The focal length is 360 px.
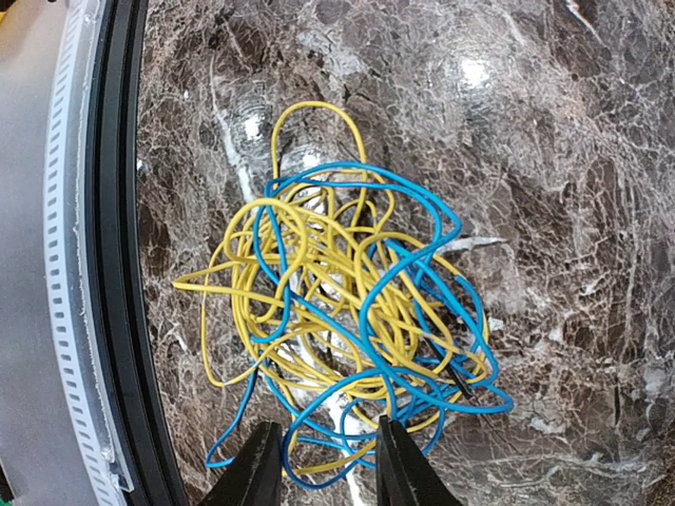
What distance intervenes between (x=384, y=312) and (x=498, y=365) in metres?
0.049

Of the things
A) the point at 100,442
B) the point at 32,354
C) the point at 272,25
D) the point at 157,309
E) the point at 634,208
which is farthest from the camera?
the point at 32,354

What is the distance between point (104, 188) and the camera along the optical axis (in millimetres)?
199

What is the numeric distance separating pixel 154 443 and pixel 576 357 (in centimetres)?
23.2

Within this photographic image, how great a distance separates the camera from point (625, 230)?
10.2 cm

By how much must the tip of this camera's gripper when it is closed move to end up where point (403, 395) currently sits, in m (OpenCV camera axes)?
(0.030, 0.004, 0.040)

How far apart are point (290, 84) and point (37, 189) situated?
0.806ft

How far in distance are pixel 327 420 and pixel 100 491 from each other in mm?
243

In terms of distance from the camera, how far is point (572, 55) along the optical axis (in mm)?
106

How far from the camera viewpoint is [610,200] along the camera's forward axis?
104mm

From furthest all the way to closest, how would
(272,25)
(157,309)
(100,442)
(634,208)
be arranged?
(100,442)
(157,309)
(272,25)
(634,208)

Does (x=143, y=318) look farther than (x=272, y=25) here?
Yes

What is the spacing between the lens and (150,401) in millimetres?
188

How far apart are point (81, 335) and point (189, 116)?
0.548 feet

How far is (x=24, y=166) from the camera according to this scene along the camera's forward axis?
249mm

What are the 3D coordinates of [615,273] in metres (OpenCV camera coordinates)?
(0.106, 0.007, 0.104)

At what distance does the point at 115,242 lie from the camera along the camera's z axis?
19.4 centimetres

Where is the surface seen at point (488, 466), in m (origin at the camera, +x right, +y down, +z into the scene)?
(0.066, 0.087, 0.121)

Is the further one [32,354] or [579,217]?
[32,354]

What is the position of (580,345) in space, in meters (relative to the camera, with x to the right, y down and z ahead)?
(0.094, 0.034, 0.109)

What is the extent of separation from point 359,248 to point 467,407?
71 millimetres

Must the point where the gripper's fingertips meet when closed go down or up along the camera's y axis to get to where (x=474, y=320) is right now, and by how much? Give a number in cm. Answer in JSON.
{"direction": "up", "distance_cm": 2.8}

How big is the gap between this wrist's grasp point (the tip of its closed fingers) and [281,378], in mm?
62

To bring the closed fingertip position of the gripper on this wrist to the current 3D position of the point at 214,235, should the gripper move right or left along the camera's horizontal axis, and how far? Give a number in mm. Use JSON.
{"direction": "left", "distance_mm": 54}

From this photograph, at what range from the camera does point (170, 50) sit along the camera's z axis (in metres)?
0.179

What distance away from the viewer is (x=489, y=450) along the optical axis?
12.1 cm

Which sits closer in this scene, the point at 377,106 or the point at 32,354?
the point at 377,106
